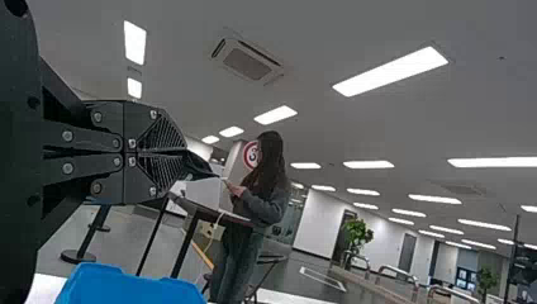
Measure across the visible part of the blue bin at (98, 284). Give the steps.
Actual span ≈ 24.3 cm
Opposite edges: (65, 283), (191, 283)
Span in pixels = 191 - 65 = 126 px
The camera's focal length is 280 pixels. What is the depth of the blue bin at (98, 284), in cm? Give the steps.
Depth = focal length × actual span / span in pixels = 280 × 24.3 / 126 = 54.0 cm
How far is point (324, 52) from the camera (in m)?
2.745
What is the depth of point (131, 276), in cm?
56.2
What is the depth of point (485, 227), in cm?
626.0
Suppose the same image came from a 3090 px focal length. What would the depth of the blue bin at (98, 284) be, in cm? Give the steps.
Depth = focal length × actual span / span in pixels = 3090 × 24.3 / 126 = 595.9 cm
